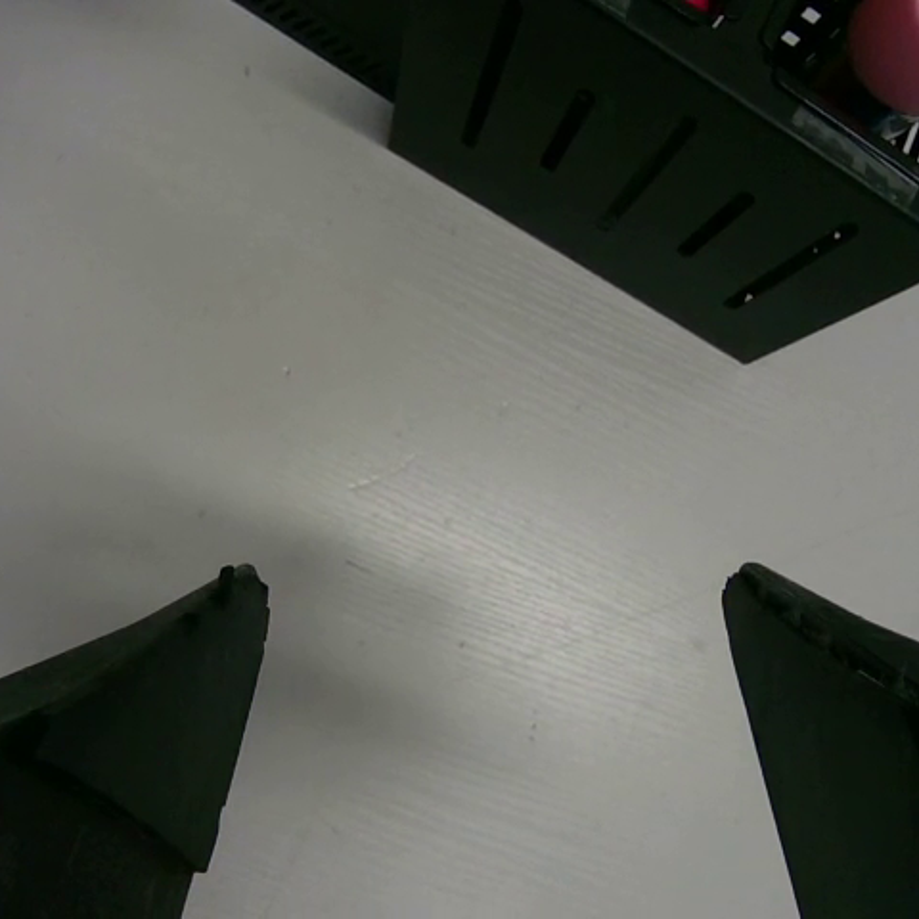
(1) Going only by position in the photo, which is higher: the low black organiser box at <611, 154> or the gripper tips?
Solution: the low black organiser box at <611, 154>
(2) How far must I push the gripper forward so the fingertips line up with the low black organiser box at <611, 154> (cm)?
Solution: 16
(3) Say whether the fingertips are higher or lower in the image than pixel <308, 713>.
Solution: higher
